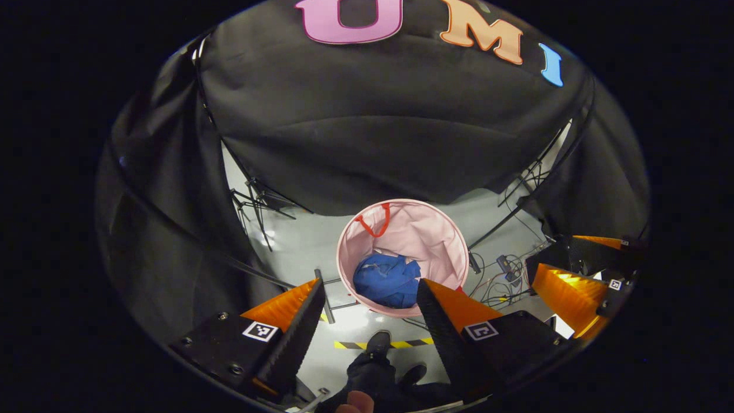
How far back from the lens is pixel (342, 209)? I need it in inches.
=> 41.1 in
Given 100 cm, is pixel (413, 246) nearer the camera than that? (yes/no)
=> yes
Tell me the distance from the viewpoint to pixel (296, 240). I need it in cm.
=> 104.3 cm
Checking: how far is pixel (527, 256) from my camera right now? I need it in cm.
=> 83.1 cm
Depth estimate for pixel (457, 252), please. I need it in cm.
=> 49.1 cm
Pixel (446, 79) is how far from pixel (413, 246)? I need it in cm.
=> 69.9 cm
